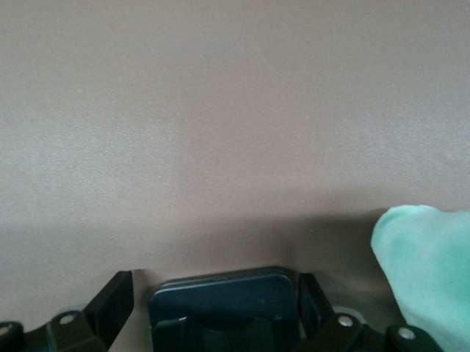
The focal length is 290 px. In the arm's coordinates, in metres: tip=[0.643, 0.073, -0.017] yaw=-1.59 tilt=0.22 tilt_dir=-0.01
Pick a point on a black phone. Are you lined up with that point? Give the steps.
Black phone: pixel (221, 301)
Where the gripper would land: (218, 280)
Offset right in the image ≈ 0.003 m
Offset up in the image ≈ -0.005 m
Image right, in the arm's axes = (cos(yaw), sin(yaw)) = (cos(-1.59), sin(-1.59)) = (-0.019, -1.000)
Image up, in the arm's axes = (-sin(yaw), cos(yaw)) = (1.000, -0.019)
Move = offset right * image right + offset up * image up = 0.003 * (-0.019, -1.000) + (-0.005) * (1.000, -0.019) = (-0.005, -0.003) m
Goal = tip + move = (0.643, 0.073) + (-0.005, -0.003) = (0.638, 0.070) m
Length of the move = sqrt((-0.005)^2 + (-0.003)^2) = 0.006 m
Lined up (within 0.02 m)? 0.006 < 0.02, so yes
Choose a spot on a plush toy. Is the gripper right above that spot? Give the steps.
Plush toy: pixel (426, 265)
Where the gripper would land: (218, 280)
Offset right in the image ≈ 0.084 m
Offset up in the image ≈ 0.019 m
Image right, in the arm's axes = (cos(yaw), sin(yaw)) = (cos(-1.59), sin(-1.59)) = (-0.019, -1.000)
Image up, in the arm's axes = (-sin(yaw), cos(yaw)) = (1.000, -0.019)
Move = offset right * image right + offset up * image up = 0.084 * (-0.019, -1.000) + 0.019 * (1.000, -0.019) = (0.017, -0.084) m
Goal = tip + move = (0.643, 0.073) + (0.017, -0.084) = (0.660, -0.011) m
Length of the move = sqrt(0.017^2 + (-0.084)^2) = 0.086 m
Lined up (within 0.02 m)? 0.086 >= 0.02, so no
